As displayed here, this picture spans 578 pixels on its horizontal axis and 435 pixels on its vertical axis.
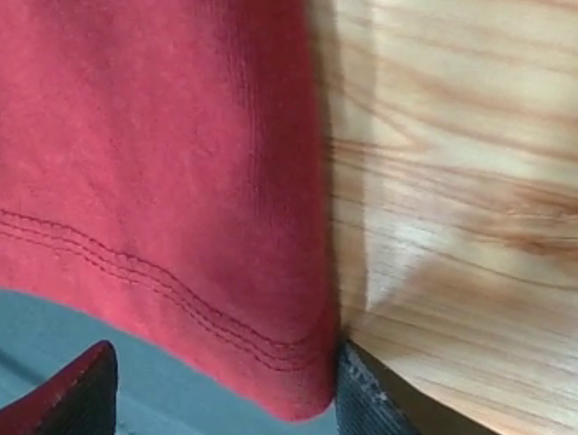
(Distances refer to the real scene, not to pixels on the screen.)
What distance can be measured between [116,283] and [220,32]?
2.85 inches

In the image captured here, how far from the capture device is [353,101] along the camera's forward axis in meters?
0.11

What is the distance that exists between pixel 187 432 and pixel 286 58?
5.46 inches

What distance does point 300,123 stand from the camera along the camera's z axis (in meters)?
0.11

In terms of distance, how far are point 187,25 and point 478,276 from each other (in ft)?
0.21

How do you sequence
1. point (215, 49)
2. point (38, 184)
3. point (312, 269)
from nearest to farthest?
point (215, 49) < point (312, 269) < point (38, 184)

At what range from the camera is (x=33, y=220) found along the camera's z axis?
0.15m

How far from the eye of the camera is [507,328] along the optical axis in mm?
121

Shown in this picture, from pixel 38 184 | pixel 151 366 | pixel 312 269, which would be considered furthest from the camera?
pixel 151 366

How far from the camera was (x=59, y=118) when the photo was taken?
133 mm

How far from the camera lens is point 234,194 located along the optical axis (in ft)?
0.38

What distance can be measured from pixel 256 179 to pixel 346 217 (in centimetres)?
2.1

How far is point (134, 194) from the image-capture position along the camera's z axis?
132 millimetres

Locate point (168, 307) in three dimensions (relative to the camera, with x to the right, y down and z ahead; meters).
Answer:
(-0.026, 0.020, 0.144)

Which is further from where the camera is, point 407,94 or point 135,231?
point 135,231

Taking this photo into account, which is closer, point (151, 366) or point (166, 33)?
point (166, 33)

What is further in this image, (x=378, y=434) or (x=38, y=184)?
(x=38, y=184)

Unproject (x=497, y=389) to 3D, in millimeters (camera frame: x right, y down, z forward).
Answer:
(40, 33, 131)

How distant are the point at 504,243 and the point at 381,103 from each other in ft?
0.10

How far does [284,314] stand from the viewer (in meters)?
0.13

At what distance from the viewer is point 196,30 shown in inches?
3.95

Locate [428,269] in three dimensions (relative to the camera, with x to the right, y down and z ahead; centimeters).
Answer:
(2.5, 0.9, 12.2)
